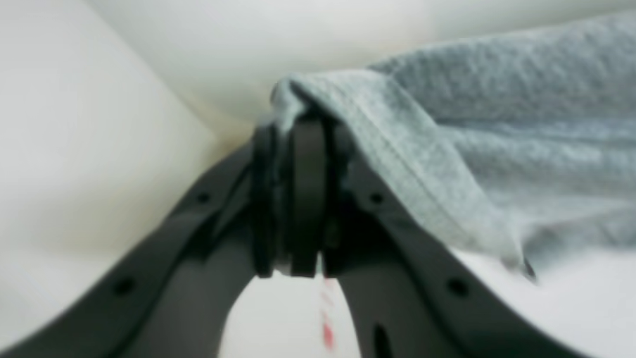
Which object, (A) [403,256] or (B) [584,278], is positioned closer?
(A) [403,256]

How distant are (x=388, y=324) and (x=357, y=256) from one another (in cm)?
1.7

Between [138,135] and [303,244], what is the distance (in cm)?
57.2

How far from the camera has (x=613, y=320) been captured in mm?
362

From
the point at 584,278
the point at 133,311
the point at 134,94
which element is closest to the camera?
the point at 133,311

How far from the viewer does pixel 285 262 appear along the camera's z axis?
104 millimetres

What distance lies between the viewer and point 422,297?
6.4 cm

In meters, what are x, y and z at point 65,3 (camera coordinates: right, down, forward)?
(-0.343, -0.238, 0.486)

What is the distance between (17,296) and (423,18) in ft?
2.02

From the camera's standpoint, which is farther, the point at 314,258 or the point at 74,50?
the point at 74,50

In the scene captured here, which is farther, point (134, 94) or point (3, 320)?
point (134, 94)

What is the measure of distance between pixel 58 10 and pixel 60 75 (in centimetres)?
8.7

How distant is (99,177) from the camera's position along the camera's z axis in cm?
52.1

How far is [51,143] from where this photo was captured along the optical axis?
46.3 cm

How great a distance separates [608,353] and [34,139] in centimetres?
64.0

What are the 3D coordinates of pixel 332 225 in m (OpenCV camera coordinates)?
(0.003, 0.012, 0.099)

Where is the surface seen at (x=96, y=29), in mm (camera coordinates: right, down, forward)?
(-324, -218, 527)

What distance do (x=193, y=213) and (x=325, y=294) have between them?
42.1 centimetres

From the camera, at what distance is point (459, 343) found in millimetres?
56

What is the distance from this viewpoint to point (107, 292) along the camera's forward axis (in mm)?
61

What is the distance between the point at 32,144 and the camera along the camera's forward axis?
0.44 m

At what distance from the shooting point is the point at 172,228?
7.5 centimetres

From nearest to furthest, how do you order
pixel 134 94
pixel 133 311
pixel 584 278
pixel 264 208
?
pixel 133 311 → pixel 264 208 → pixel 584 278 → pixel 134 94
